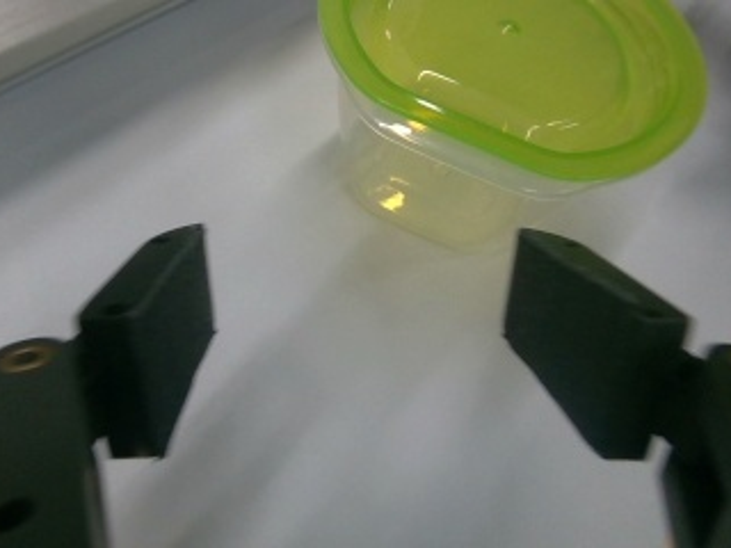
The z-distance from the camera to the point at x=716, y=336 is 18 cm.
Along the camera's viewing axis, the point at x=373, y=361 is 15 cm out.
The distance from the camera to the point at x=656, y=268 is 19 cm.
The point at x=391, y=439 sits 14 cm from the camera.
